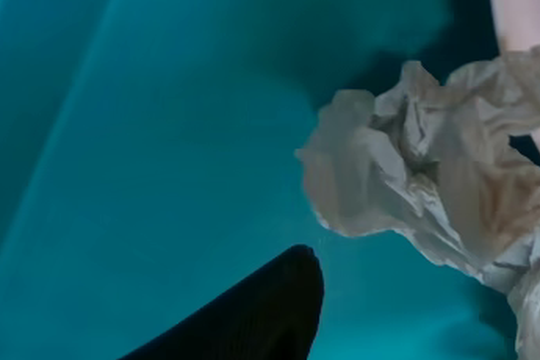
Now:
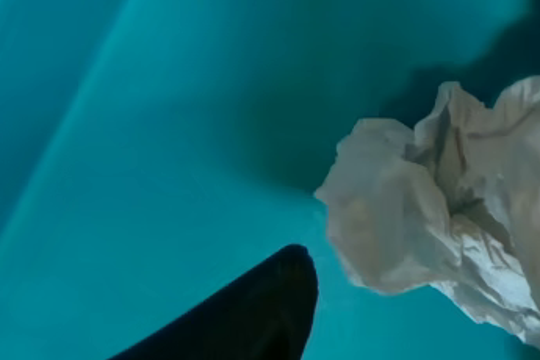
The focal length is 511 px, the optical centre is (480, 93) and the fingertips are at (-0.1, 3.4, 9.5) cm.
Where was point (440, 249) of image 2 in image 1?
[402, 202]
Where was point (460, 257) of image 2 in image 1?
[421, 209]
